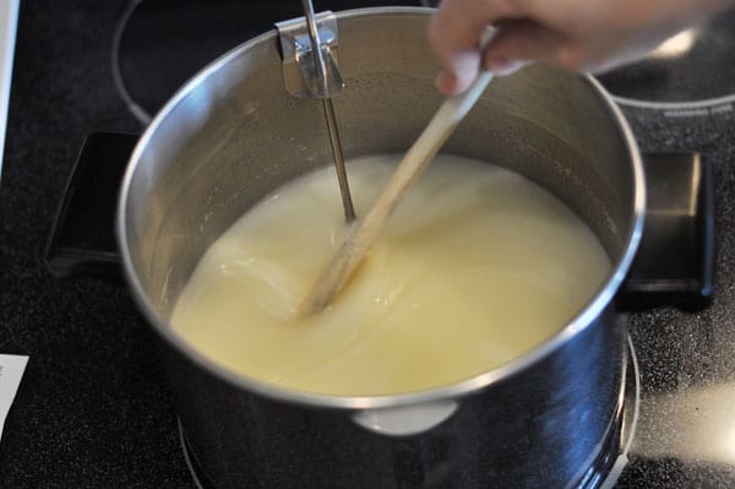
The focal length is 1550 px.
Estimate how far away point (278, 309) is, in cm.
83.4
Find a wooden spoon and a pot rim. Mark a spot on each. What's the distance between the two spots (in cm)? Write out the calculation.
Wooden spoon: pixel (390, 196), depth ~ 77.7 cm
Pot rim: pixel (398, 397), depth ~ 62.9 cm
Difference in the image plane ~ 8.6 cm
Depth difference = 77.7 - 62.9 = 14.8 cm
Total distance = sqrt(difference in the image plane**2 + depth difference**2) = sqrt(8.6**2 + 14.8**2) = 17.1 cm
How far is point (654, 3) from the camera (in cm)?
62.2
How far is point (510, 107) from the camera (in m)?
0.836
